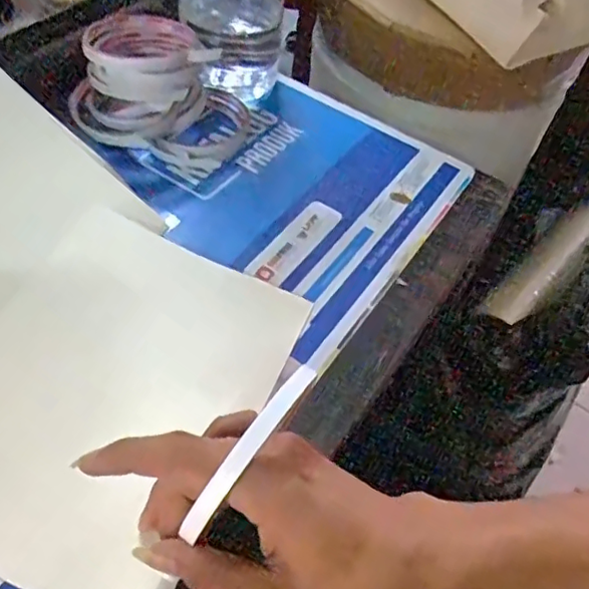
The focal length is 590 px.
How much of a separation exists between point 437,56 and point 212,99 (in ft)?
0.692

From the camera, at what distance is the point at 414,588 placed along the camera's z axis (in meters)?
0.265

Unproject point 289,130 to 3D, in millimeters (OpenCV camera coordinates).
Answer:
(-4, -141, 511)

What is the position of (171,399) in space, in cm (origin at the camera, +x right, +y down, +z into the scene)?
(-7.5, 6.4, 36.1)

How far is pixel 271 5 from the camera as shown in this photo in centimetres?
52.2

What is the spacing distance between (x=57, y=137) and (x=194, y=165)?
0.101 metres

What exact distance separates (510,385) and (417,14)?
48.4cm

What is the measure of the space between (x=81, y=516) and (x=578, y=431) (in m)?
1.187

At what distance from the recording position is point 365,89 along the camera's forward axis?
0.626m

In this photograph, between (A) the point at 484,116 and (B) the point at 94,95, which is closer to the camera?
(B) the point at 94,95

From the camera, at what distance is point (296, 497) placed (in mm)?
251

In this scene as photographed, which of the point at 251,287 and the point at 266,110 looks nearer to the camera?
the point at 251,287

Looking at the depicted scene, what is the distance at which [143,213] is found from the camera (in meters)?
0.416

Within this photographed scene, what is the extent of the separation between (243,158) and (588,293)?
0.549 m

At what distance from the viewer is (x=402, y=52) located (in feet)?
1.830

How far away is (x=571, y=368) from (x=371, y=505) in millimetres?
583

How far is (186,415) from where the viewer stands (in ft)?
1.177

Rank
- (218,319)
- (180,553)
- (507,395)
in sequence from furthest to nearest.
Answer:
(507,395) → (218,319) → (180,553)

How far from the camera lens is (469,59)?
53.2 cm

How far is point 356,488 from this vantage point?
282 mm

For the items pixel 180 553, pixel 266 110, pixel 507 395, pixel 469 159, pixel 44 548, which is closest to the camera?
pixel 180 553

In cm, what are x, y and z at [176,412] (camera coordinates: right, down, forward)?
(-7.2, 7.2, 35.8)

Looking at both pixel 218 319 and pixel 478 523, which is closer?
pixel 478 523
